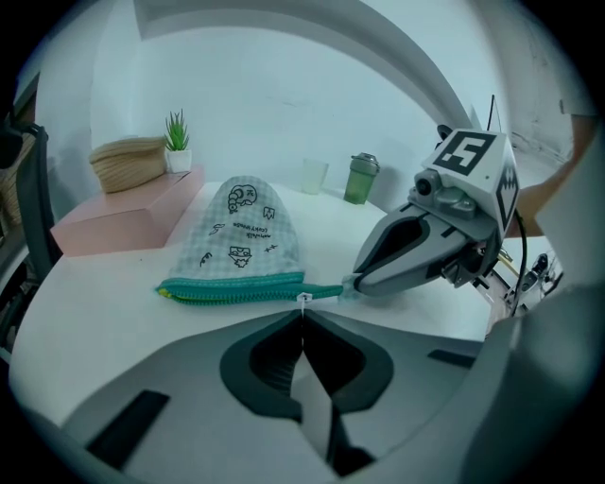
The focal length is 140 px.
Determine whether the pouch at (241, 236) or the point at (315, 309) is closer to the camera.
The point at (315, 309)
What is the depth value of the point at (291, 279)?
12cm
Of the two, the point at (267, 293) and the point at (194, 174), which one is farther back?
The point at (194, 174)
